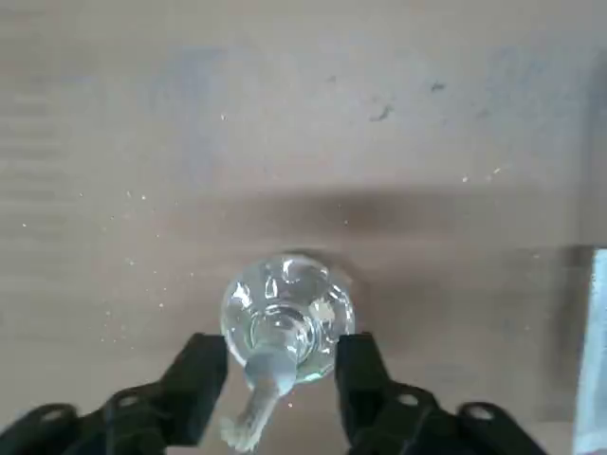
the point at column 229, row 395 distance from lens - 10.7in
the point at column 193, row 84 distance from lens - 9.0in
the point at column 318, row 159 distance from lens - 9.1in
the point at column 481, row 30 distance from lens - 8.2in
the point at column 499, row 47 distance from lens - 8.2in
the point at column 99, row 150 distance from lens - 9.6in
